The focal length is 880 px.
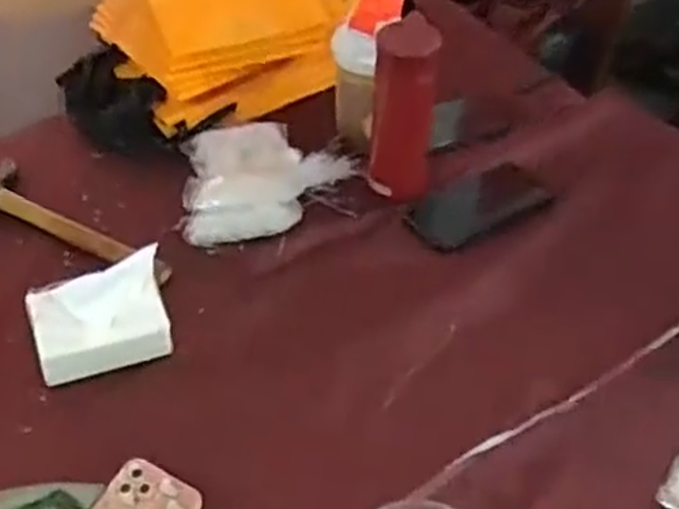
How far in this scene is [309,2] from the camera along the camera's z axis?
1.126 meters

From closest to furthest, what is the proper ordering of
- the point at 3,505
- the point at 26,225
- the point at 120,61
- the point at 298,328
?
the point at 3,505, the point at 298,328, the point at 26,225, the point at 120,61

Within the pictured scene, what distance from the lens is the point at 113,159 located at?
3.391 ft

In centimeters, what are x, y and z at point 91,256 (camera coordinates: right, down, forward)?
(-27.9, 0.2, 96.8)

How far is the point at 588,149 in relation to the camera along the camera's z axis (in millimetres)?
1034

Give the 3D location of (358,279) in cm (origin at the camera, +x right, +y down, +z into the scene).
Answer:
(1.9, 2.7, 93.3)

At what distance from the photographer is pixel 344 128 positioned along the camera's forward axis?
1040mm

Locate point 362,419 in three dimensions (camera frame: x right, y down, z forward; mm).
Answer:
(20, 153, 815)

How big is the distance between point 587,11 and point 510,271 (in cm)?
85.0

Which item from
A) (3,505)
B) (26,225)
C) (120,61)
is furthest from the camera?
(120,61)

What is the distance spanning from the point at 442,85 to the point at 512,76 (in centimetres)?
9.1

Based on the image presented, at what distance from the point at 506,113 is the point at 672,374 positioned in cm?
50.6

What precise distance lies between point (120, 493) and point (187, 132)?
47.8 cm

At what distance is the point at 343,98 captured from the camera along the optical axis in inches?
40.10

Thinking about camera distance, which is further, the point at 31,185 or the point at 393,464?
the point at 31,185

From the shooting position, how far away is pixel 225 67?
1.040m

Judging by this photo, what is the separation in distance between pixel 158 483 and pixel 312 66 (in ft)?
1.887

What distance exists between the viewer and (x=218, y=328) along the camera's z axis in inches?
34.84

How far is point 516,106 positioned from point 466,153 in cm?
16.6

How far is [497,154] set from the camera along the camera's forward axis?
1.062 m

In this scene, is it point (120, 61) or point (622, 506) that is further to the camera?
point (120, 61)

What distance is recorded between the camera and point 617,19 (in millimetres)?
1596

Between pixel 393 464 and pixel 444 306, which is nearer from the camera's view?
pixel 393 464
